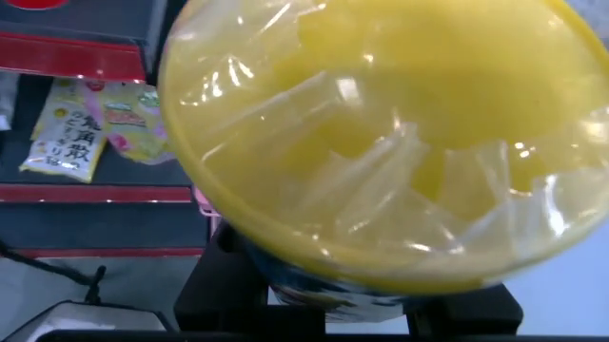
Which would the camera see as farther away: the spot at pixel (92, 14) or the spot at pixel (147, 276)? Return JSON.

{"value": "spot at pixel (147, 276)"}

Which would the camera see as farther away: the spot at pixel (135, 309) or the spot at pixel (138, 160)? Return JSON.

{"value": "spot at pixel (135, 309)"}

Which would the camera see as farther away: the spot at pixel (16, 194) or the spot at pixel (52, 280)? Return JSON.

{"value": "spot at pixel (52, 280)"}

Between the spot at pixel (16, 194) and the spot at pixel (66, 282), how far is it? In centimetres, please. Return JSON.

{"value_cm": 49.4}

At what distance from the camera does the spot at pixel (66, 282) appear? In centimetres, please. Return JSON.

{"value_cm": 100.4}

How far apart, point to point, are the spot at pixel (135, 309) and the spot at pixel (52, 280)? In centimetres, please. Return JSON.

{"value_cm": 27.4}

